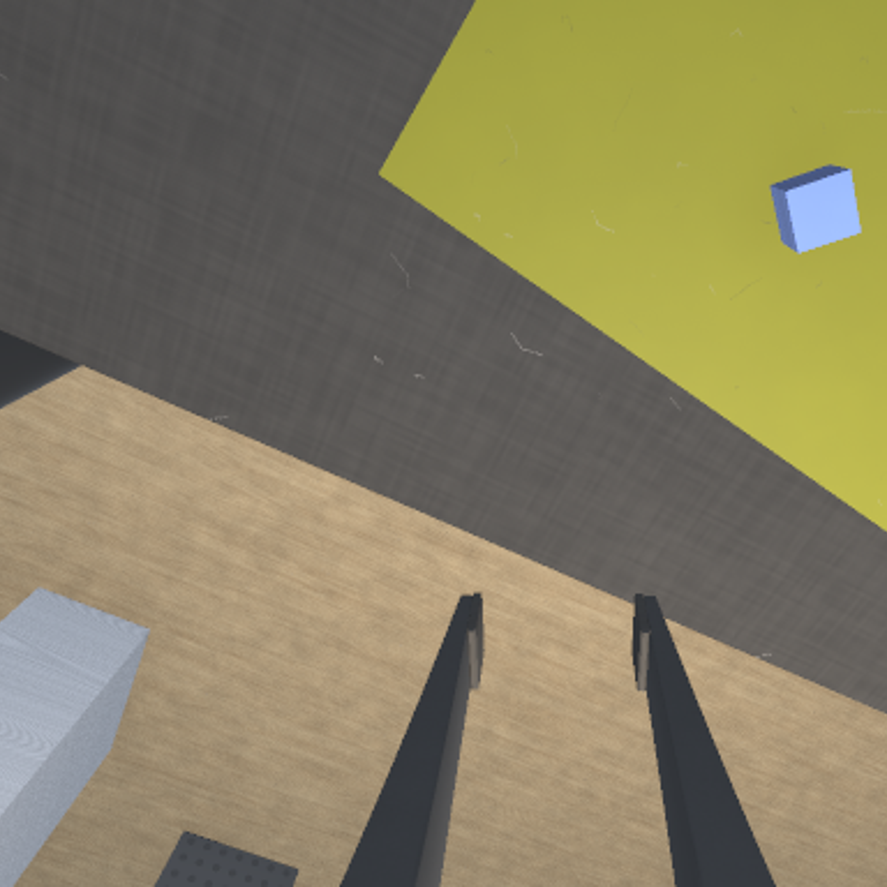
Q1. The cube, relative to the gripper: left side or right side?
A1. Right.

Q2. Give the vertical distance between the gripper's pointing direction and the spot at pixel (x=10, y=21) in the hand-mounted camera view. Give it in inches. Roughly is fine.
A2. Up: 6 in.

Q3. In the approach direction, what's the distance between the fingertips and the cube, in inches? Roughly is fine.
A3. Approx. 9 in.

